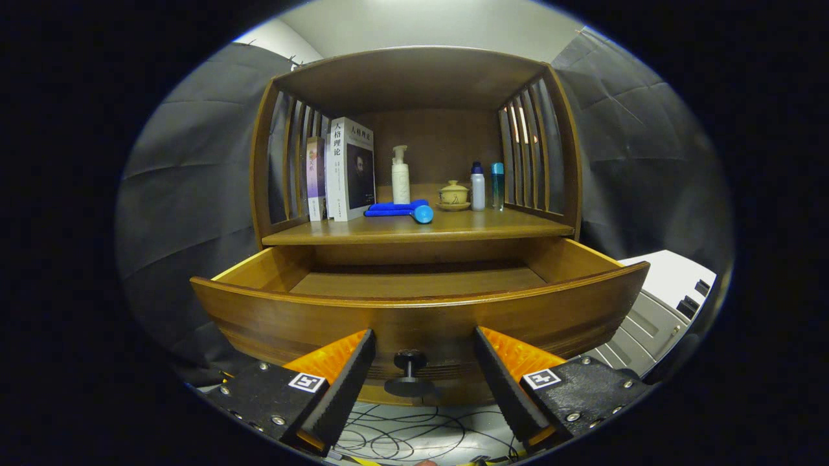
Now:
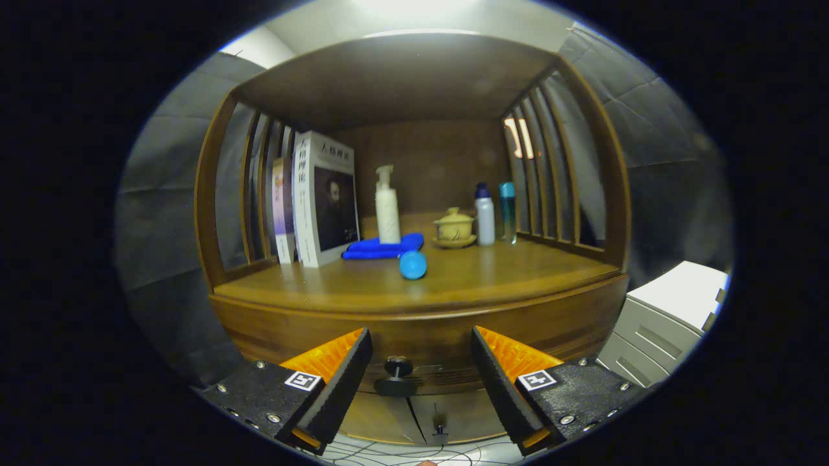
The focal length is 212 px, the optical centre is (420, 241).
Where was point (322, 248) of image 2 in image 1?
[351, 207]
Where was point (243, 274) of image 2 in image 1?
[283, 228]
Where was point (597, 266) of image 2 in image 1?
[558, 227]
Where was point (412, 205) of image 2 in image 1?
[421, 176]
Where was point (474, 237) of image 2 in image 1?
[469, 203]
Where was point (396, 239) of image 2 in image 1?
[407, 202]
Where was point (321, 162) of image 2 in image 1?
[351, 140]
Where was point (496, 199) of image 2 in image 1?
[488, 174]
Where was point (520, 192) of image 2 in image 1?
[508, 171]
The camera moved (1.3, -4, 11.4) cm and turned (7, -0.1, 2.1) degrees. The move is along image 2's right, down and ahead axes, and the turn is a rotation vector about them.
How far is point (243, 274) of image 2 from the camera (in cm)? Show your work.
Match in image 1: (283, 228)
Lens distortion: too large to triangulate
Depth by eye ≈ 25.1 cm
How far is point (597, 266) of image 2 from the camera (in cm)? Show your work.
Match in image 1: (558, 227)
Lens distortion: too large to triangulate
Depth by eye ≈ 19.5 cm
